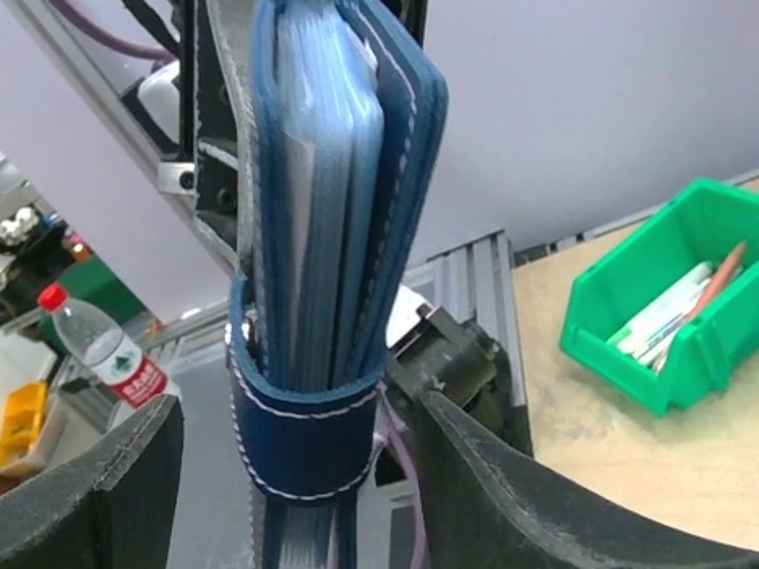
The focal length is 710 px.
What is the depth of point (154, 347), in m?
1.169
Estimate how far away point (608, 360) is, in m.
0.562
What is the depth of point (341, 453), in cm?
10.6
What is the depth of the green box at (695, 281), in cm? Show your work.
Physical span ≈ 13.2 cm
Opposite edges: (646, 223), (754, 350)
Apparent span = sqrt((754 - 646)^2 + (350 - 223)^2) = 167 px
Depth = focal length * physical span / apparent span = 710 * 13.2 / 167 = 56.1 cm
